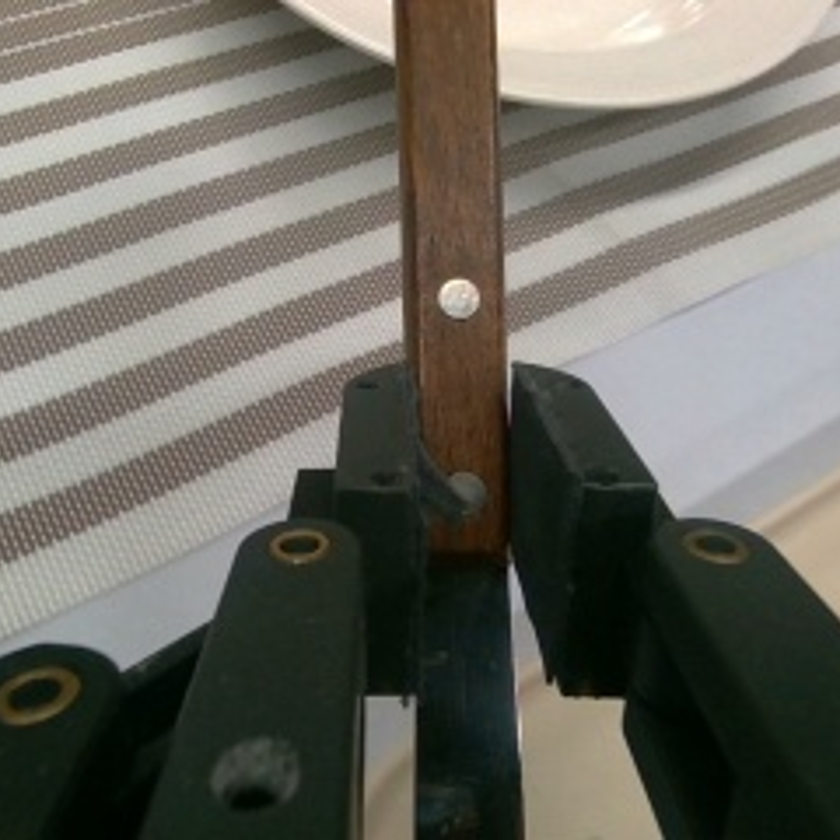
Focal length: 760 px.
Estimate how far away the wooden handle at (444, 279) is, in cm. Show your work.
Actual size: about 1.3 cm
Endpoints: (403, 281), (501, 278)
Apparent size = sqrt((501 - 403)^2 + (281 - 278)^2) = 98 px
Distance = focal length * actual size / apparent size = 760 * 1.3 / 98 = 10.1 cm
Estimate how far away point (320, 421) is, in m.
0.188
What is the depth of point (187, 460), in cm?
17.9
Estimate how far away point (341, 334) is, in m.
0.198
